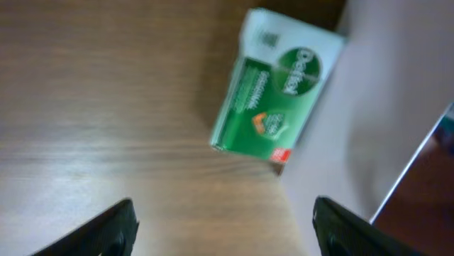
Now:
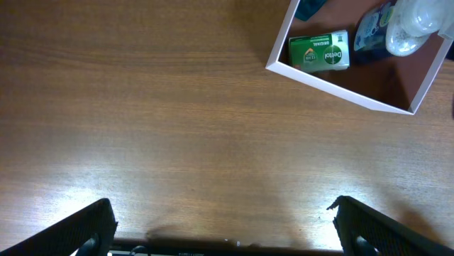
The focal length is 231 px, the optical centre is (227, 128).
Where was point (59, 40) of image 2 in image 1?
out of view
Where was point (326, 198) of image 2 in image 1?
out of view
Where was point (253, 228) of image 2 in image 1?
out of view
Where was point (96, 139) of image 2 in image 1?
out of view
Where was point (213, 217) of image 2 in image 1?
out of view
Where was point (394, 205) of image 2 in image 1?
out of view
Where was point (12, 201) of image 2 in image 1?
out of view
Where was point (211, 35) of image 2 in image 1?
[130, 102]
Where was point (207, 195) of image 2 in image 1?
out of view
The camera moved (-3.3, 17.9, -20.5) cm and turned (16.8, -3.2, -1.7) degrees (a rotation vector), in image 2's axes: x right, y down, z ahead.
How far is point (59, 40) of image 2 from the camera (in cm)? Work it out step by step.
In image 1: out of view, so can't triangulate
Depth by eye ≈ 38.0 cm
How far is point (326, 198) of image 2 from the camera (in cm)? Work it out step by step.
In image 1: out of view, so can't triangulate
Depth by eye ≈ 40.7 cm
